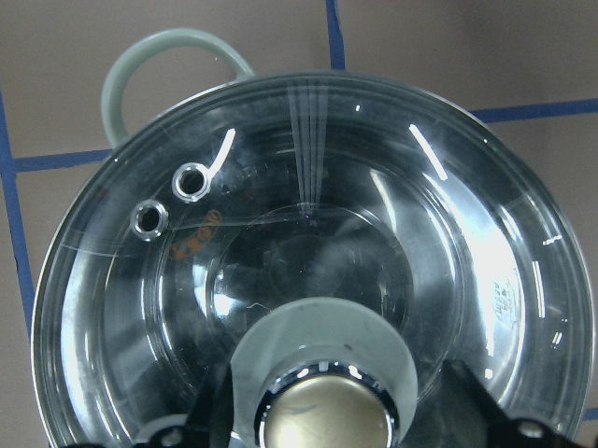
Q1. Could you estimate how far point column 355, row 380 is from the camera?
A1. 129 mm.

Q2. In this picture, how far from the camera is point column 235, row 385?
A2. 147 mm.

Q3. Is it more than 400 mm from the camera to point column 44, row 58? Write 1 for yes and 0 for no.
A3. 0

